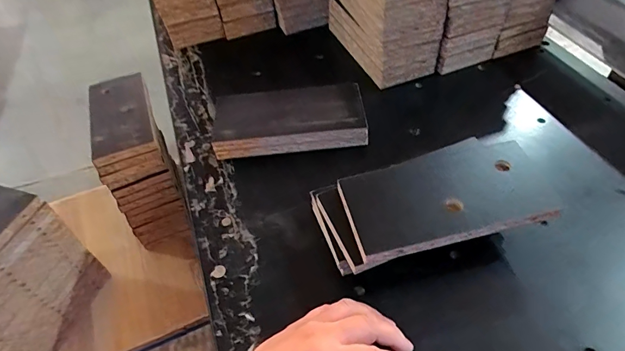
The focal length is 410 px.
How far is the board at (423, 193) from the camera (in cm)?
39.7
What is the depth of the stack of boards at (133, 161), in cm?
68.5
